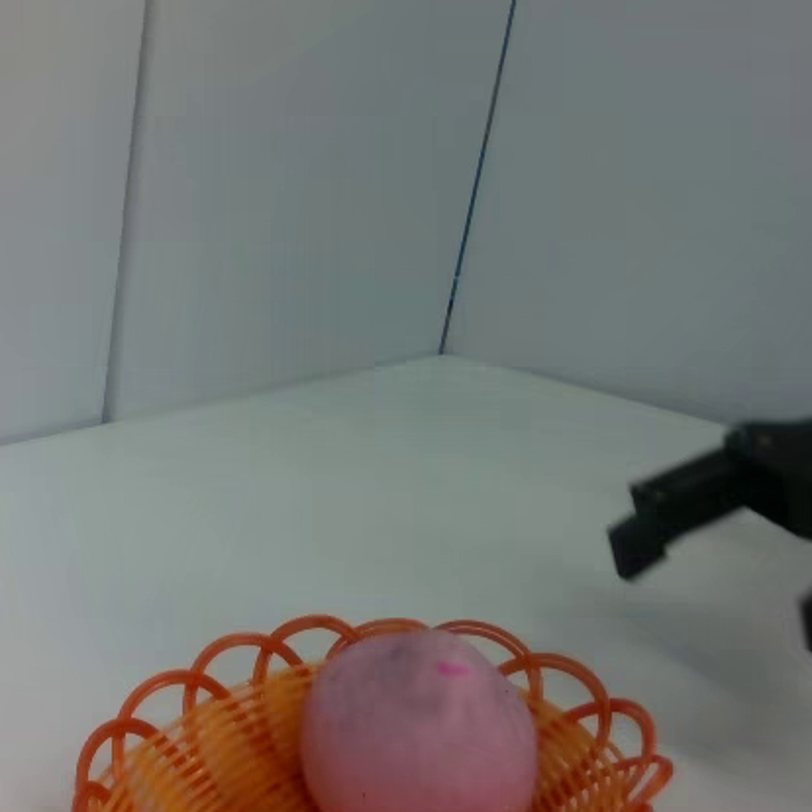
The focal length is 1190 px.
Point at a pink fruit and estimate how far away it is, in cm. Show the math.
Position in the image: (416, 734)
Endpoints: (303, 747), (536, 747)
Apparent size = 536 − 303 = 233 px
Real size ≈ 6.1 cm
Depth = focal length × real size ÷ apparent size = 1190 × 6.1 ÷ 233 = 31.2 cm
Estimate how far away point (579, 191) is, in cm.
85.2
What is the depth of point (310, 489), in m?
0.595
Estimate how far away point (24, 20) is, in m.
0.528
